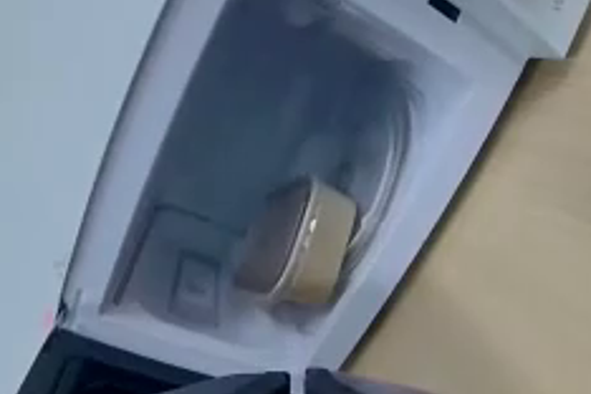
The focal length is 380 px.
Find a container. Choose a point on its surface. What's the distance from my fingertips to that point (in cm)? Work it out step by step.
Where the fingertips would meet: pixel (275, 363), depth ≈ 10.7 cm
Container: pixel (309, 238), depth ≈ 29.3 cm
Ahead = object depth − fingertip depth = 29.3 − 10.7 = 18.6 cm
Right of the fingertips ≈ 1.5 cm
Down from the fingertips ≈ -1.1 cm
Distance = √(ahead² + right² + down²) = √(18.6² + 1.5² + (-1.1)²) = 18.7 cm
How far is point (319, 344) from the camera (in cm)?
31.2
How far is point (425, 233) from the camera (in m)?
0.288
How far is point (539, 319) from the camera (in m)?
0.191
